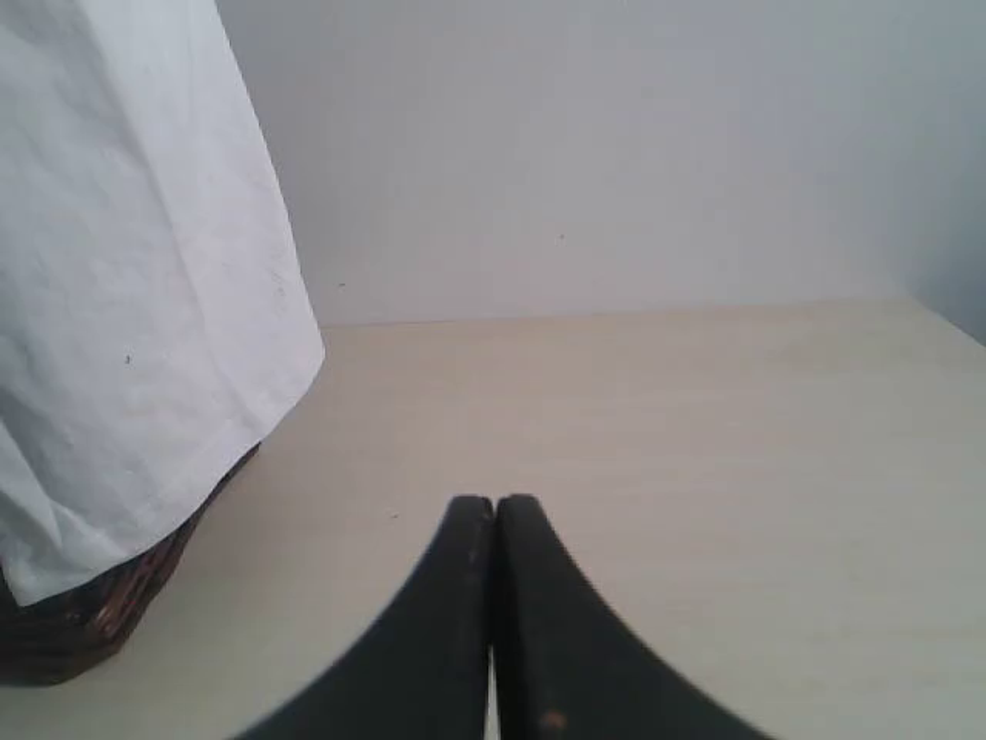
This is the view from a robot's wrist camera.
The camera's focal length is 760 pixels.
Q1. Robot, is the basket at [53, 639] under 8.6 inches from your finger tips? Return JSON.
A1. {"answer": false}

